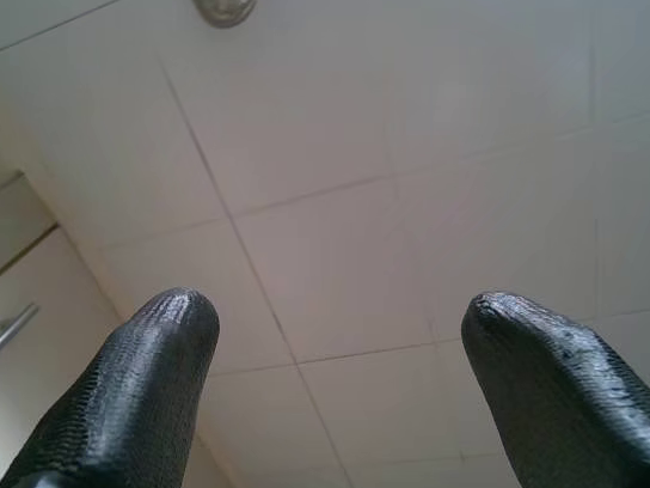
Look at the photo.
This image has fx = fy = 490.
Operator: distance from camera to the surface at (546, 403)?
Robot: Roughly 7.2 centimetres.
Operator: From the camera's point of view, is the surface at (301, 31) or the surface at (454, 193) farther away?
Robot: The surface at (454, 193).
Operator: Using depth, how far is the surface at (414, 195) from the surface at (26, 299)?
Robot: Roughly 44.5 centimetres.
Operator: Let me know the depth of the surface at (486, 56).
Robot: Roughly 44.0 centimetres.
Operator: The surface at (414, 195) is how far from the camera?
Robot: Roughly 52.3 centimetres.
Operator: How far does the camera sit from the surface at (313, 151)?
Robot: Roughly 50.8 centimetres.
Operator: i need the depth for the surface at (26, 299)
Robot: Roughly 53.0 centimetres.
